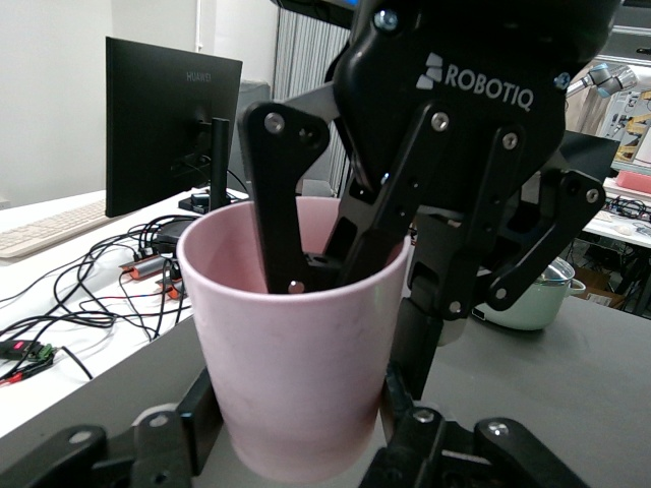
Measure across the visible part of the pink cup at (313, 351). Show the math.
Actual size ≈ 5.6 cm
Edges: (197, 327), (385, 366)
Apparent size = √((385 - 197)² + (366 - 327)²) = 192 px
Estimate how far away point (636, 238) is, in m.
1.917
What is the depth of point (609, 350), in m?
0.883
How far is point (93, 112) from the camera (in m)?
2.239
